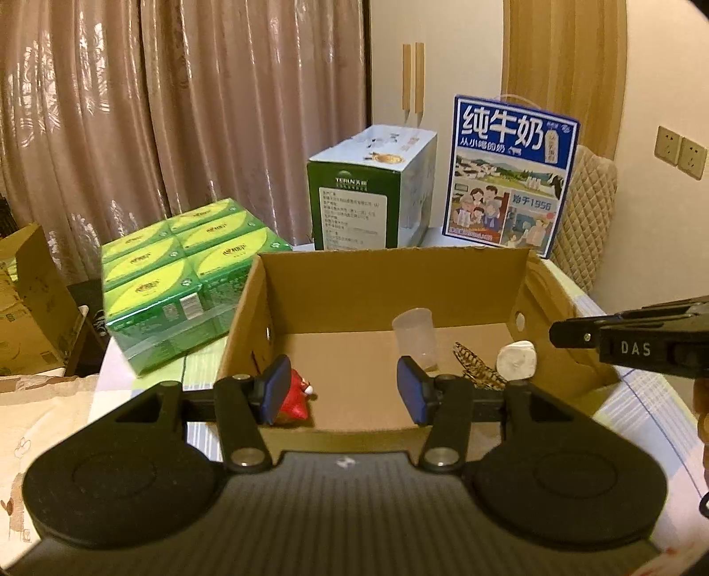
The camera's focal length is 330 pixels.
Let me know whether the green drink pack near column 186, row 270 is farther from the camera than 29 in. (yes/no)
no
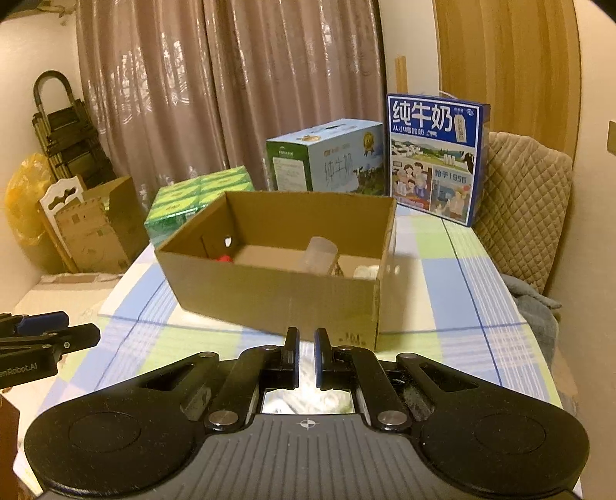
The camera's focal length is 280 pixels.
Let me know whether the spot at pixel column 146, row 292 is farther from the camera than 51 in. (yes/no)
no
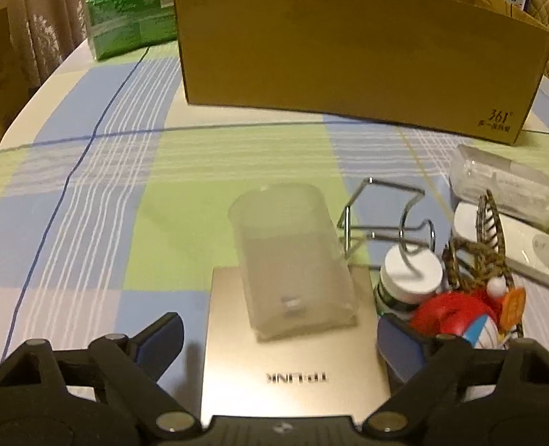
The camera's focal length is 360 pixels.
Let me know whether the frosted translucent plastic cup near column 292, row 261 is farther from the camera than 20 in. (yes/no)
no
